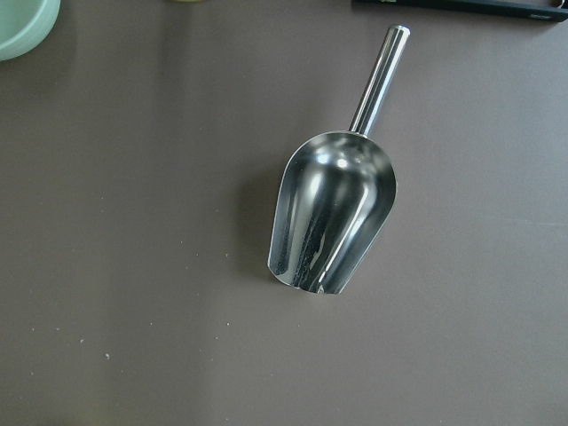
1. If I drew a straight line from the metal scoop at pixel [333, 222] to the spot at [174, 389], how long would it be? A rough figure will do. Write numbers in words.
twenty-one centimetres
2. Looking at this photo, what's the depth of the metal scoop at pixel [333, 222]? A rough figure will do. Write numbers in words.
thirty-seven centimetres
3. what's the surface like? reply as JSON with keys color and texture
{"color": "brownish gray", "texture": "smooth"}
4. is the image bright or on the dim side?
on the dim side
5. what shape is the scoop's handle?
straight, slim cylinder
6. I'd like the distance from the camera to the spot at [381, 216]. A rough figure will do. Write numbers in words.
thirty-six centimetres
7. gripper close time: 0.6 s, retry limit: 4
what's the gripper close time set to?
The gripper close time is set to 0.6 s.
